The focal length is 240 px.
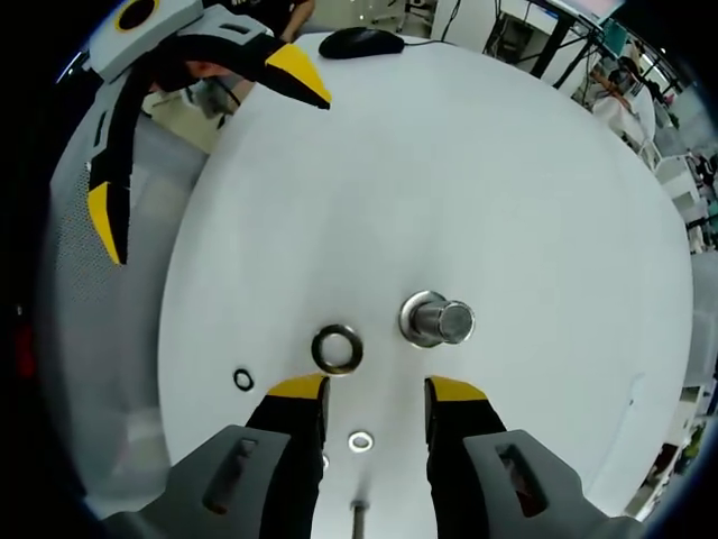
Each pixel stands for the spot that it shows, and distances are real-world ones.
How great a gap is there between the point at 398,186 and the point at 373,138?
2.15 inches

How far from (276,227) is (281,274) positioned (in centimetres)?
3.8

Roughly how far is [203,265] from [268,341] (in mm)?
90

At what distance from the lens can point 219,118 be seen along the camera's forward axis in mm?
730

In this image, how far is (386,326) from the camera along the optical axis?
0.159 meters

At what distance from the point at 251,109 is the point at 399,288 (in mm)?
251

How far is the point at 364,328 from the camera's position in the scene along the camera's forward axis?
15.9 cm

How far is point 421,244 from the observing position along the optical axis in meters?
0.168

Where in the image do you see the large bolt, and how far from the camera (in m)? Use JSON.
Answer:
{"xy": [438, 321], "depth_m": 0.095}

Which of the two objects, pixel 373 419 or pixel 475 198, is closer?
pixel 373 419

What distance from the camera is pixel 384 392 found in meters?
0.152

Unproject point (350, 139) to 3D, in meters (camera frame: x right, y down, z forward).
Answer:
(-0.015, -0.118, 0.184)

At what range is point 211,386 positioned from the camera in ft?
0.501

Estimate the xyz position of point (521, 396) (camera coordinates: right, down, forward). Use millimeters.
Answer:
(127, 101, 147)

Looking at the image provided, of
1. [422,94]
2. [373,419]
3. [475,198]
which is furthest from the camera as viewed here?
[422,94]

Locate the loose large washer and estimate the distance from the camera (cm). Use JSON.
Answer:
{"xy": [338, 348], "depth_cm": 15.7}

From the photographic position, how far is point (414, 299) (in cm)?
15.7

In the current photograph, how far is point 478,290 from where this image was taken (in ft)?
0.530

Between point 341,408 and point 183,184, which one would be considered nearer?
point 341,408
